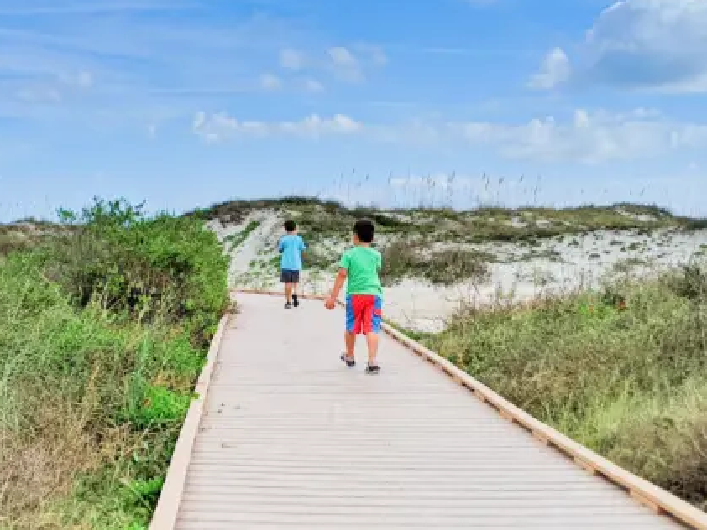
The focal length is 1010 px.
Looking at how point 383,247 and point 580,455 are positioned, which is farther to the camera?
point 383,247

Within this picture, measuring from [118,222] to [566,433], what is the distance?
26.5ft

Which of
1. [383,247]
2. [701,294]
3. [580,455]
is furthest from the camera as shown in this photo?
[383,247]

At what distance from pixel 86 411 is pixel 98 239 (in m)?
7.71

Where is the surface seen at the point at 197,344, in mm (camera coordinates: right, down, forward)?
(-2160, 1101, 13771)

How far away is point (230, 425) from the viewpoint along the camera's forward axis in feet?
27.9

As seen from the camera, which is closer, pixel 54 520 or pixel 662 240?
pixel 54 520

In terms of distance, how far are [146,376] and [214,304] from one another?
732 cm

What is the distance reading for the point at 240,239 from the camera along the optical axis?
33702 millimetres

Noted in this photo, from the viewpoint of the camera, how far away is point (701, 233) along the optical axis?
3172 centimetres

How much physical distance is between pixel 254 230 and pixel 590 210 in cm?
1474

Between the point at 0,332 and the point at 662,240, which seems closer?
the point at 0,332

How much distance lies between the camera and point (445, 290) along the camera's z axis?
24723 mm

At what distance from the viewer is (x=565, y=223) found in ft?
118

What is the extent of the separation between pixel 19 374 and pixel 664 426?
4.98 meters

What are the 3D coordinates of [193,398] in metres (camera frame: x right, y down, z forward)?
(-1.43, 1.19, 8.92)

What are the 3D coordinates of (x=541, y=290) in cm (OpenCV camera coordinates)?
(375, 52, 2061)

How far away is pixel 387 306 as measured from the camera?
22.5 metres

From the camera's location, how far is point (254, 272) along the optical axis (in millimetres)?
29721

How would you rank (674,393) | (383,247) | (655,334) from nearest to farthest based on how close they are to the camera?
(674,393)
(655,334)
(383,247)

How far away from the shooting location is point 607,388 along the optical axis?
1022cm

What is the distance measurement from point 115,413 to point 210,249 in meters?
10.1

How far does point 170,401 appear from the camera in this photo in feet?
27.9
